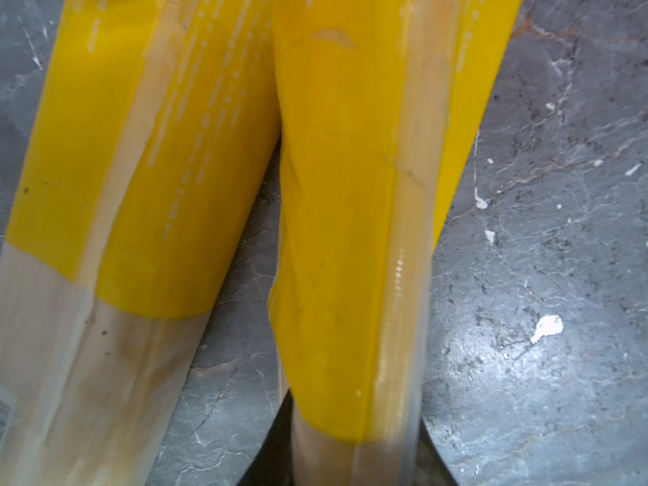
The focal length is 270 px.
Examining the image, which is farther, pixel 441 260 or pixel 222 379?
pixel 222 379

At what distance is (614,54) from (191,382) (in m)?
0.20

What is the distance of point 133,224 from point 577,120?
15.6 cm

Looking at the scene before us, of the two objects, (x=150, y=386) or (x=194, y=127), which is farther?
(x=150, y=386)

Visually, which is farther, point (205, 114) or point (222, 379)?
point (222, 379)

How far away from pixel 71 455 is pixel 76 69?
121mm

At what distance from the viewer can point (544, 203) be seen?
9.3 cm

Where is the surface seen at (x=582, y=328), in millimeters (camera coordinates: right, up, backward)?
(97, -30, -94)

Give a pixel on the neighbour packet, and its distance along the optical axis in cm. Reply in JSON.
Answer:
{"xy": [128, 211], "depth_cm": 9.0}

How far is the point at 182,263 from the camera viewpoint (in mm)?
98

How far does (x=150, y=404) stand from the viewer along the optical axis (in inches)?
4.41

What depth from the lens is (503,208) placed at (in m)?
0.10

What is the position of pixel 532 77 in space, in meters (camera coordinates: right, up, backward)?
(0.077, 0.056, -0.090)

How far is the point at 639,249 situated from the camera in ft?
0.29

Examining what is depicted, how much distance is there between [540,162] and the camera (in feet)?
0.30

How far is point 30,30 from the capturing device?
5.07 inches

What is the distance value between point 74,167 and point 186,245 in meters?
0.04

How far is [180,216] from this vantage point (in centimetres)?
9.3

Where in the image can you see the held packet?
(351, 252)
